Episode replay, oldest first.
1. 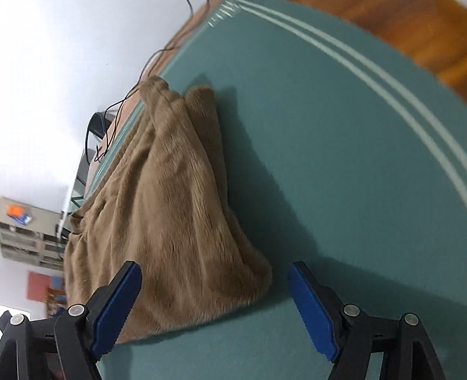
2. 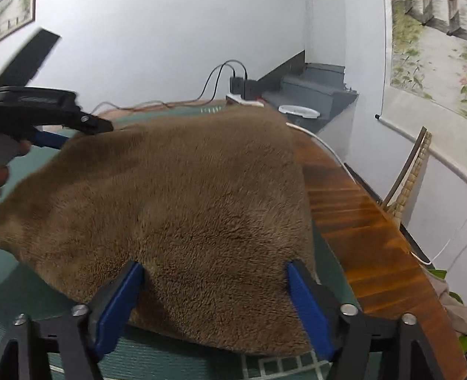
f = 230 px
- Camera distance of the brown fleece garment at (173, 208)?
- 0.126 m
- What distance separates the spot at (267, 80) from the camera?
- 1.782 m
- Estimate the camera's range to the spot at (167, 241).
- 0.115 m
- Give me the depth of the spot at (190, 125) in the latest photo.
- 0.183 m
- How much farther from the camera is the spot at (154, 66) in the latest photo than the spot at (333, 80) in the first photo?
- 1.490 m
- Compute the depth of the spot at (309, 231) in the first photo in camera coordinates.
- 0.126 m
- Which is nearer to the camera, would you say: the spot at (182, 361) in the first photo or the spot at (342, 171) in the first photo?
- The spot at (342, 171) in the first photo
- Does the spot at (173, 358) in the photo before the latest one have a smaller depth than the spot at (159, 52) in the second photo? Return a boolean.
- True
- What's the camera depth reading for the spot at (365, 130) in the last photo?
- 1.286 m
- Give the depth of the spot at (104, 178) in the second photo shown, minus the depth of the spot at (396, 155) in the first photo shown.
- 0.044 m
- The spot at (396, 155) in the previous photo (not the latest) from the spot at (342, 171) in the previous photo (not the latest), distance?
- 0.035 m
